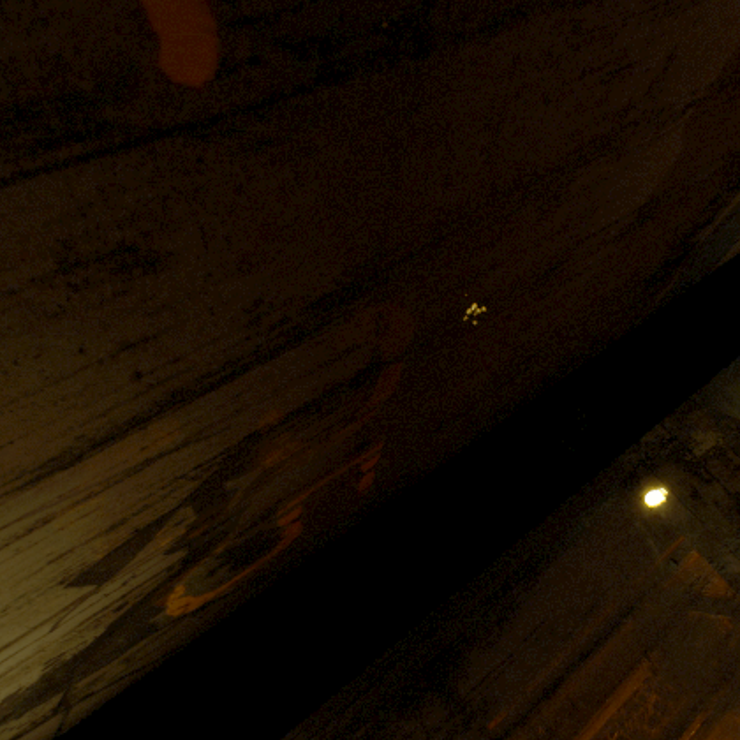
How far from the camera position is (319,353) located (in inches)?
42.2

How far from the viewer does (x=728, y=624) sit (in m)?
2.52

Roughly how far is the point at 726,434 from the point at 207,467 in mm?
3106

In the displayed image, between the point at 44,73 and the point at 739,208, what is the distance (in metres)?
2.84

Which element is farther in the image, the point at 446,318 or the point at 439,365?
the point at 439,365

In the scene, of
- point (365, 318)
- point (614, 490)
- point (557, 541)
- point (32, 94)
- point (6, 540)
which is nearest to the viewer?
point (32, 94)

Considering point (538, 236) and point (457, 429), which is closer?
point (538, 236)

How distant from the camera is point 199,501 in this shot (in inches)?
48.1

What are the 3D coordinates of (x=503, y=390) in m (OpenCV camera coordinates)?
(0.54, 0.09, 2.26)

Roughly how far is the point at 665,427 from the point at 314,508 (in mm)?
2267

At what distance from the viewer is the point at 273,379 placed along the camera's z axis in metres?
1.04

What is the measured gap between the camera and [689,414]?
3.15 meters

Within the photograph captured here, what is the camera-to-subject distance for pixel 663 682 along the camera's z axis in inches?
92.6

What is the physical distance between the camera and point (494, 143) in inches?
36.5

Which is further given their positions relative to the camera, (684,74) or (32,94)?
(684,74)

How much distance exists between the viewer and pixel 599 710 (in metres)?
2.27

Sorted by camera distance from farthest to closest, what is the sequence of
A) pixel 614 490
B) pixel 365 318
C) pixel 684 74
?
pixel 614 490
pixel 684 74
pixel 365 318

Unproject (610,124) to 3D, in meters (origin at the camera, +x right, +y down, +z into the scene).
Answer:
(0.47, -0.47, 1.13)

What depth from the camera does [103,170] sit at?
561mm

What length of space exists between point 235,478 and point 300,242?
64 centimetres

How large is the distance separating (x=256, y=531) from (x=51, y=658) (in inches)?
22.2

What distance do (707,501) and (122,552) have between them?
9.54 feet

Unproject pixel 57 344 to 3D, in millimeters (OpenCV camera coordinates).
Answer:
(-351, -24, 673)
